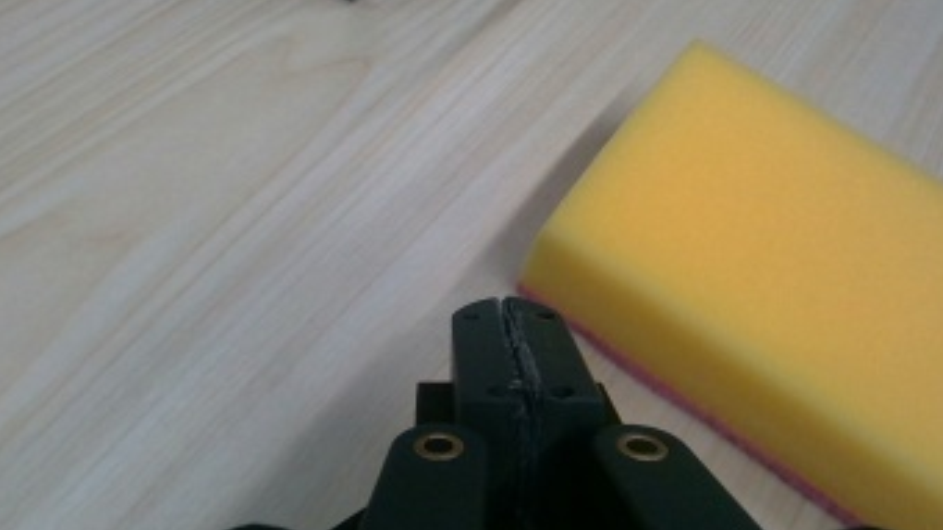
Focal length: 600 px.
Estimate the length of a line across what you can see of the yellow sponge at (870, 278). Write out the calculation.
Real size ≈ 7.3 cm
Edges: (757, 452), (935, 180)
Size in the image = √((935 − 757)² + (452 − 180)²) = 325 px
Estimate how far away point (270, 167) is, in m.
0.153
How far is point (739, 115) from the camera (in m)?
0.136
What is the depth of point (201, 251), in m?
0.142
